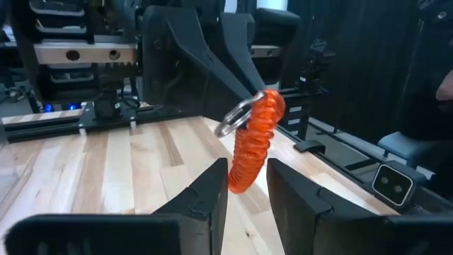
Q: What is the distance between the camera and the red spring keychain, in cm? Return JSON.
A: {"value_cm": 10.1}
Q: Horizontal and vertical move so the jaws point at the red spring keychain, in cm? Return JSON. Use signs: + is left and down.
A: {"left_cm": -0.1, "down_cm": -1.6}
